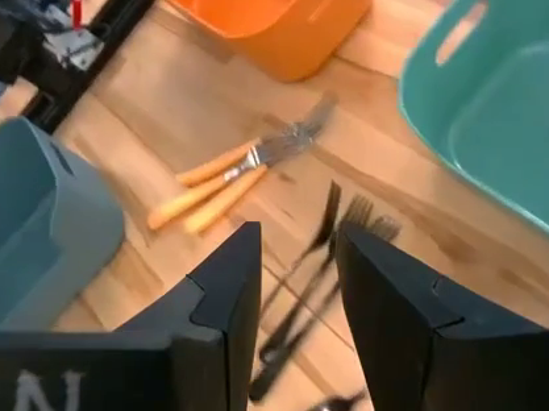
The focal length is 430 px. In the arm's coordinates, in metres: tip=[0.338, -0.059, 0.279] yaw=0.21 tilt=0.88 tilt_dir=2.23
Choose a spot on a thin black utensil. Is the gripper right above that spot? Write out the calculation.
Thin black utensil: at (332, 204)
Going straight down, the gripper lands at: (448, 319)
Offset right in the picture ≈ -0.088 m
Offset up in the picture ≈ 0.108 m
Picture right, in the arm's axes = (cos(yaw), sin(yaw)) = (cos(0.21), sin(0.21)) = (0.978, 0.208)
Picture up, in the arm's axes = (-sin(yaw), cos(yaw)) = (-0.208, 0.978)
Move = offset right × picture right + offset up × picture up = -0.088 × (0.978, 0.208) + 0.108 × (-0.208, 0.978) = (-0.109, 0.087) m
New position = tip + move = (0.338, -0.059) + (-0.109, 0.087) = (0.229, 0.028) m
Length of the move = √((-0.109)² + 0.087²) = 0.139 m
Lined up (within 0.02 m)? 0.139 ≥ 0.02, so no
